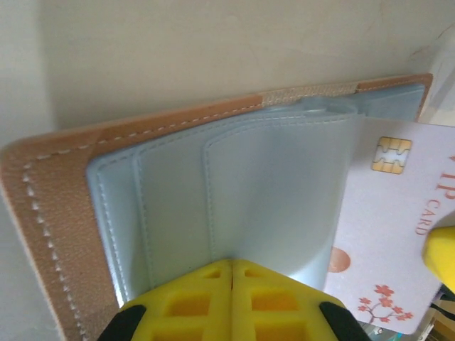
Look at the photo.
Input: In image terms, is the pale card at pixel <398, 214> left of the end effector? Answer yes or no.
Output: No
